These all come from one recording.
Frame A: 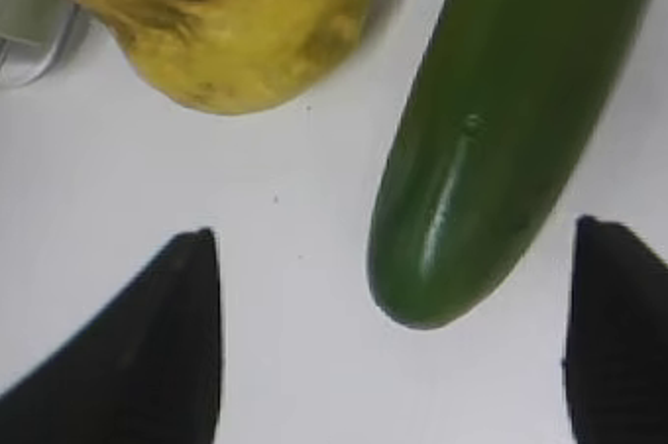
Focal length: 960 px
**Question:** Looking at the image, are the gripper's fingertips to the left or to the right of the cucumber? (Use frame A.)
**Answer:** left

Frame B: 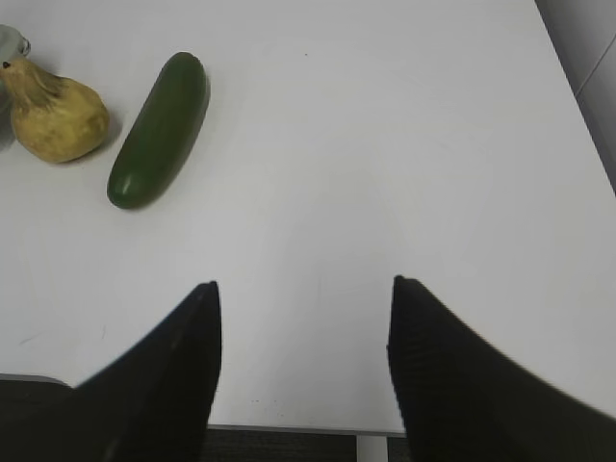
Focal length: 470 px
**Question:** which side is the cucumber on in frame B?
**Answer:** left

